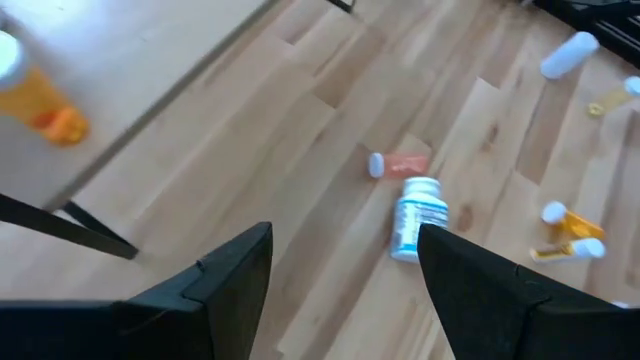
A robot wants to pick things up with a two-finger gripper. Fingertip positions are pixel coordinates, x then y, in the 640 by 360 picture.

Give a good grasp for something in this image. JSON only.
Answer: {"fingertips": [[561, 233], [575, 270]]}

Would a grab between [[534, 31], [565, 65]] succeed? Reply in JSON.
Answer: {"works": false, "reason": "slips"}

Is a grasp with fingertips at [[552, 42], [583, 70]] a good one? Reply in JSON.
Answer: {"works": true}

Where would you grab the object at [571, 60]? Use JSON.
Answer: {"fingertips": [[552, 39], [584, 72]]}

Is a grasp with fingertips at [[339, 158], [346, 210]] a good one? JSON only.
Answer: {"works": false, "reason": "misses"}

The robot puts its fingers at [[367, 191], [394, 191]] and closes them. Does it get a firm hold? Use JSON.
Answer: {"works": false, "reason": "misses"}

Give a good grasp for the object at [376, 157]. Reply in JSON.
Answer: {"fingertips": [[359, 165], [388, 170]]}

